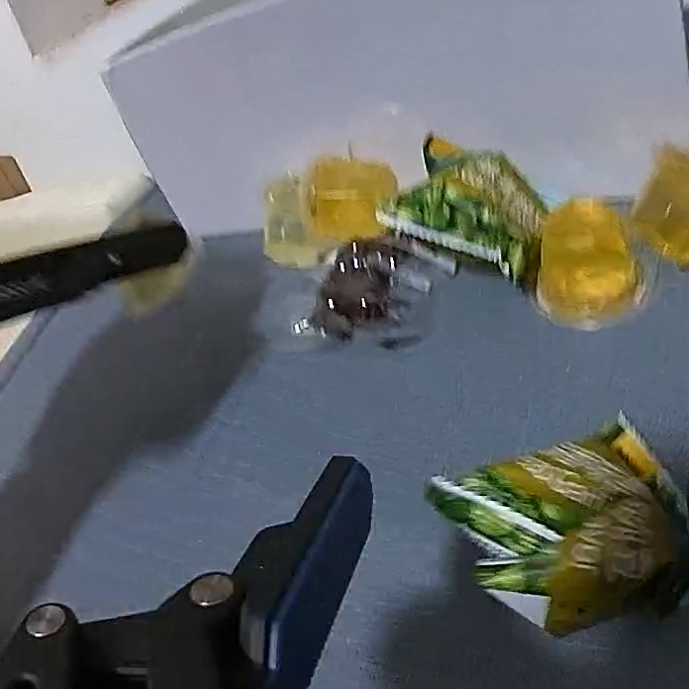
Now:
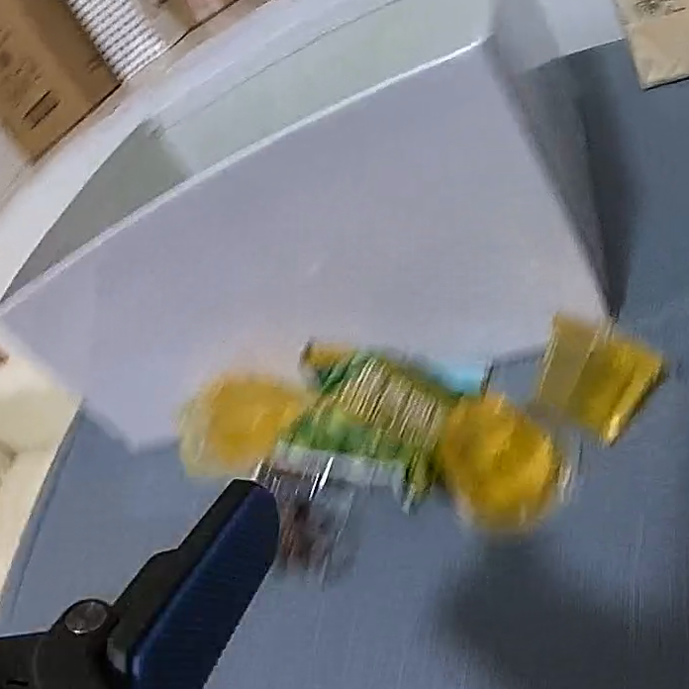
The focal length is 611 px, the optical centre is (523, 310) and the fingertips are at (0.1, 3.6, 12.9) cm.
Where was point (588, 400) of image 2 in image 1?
[677, 224]
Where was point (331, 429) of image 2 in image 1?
[439, 206]
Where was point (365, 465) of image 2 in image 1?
[463, 245]
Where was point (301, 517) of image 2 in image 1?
[380, 286]
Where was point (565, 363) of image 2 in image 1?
[668, 184]
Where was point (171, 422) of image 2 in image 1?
[253, 202]
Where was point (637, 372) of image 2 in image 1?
out of view
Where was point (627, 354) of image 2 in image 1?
out of view
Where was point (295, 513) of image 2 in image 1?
[375, 283]
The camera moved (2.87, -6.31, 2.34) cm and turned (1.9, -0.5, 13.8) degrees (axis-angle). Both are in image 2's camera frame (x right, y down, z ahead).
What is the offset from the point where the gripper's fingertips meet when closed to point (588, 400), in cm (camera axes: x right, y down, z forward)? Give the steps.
Match in image 1: (677, 224)
Lens distortion: small
With the camera's turn undone = (677, 224) rotated by (-1.9, 0.5, -13.8) degrees = (659, 210)
Shift in y = 210 - 400 = -190 px
Pixels from centre = 210 - 310 = -100 px
Depth = (focal length * move down - pixels from centre * move ahead) / shift = (611 * (-6.31) - (-100) * 2.34) / (-190) = (-3855.41 - (-234)) / (-190) = -3621.41 / (-190) = 19.1 cm
Right of the camera = (x - centre x) * depth / focal length = (588 - 523) * 19.1 / 611 = 2.0 cm
Down from the camera = (y - centre y) * depth / focal length = (400 - 310) * 19.1 / 611 = 2.8 cm
From the fingertips = (right, down, depth) - fingertips = (2.0, 2.8, 19.1) - (0.1, 3.6, 12.9) = (1.9, -0.8, 6.2) cm
If I closed now, would that point be between the fingertips? no
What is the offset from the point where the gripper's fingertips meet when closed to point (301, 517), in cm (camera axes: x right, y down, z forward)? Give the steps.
Match in image 1: (380, 286)
Lens distortion: too large to triangulate
Estimated depth ~ 20.7 cm
Right of the camera ~ -8.2 cm
Down from the camera ~ 7.7 cm
From the fingertips = (right, down, depth) - fingertips = (-8.2, 7.7, 20.7) - (0.1, 3.6, 12.9) = (-8.3, 4.1, 7.8) cm
If I closed now, would that point be between the fingertips? no
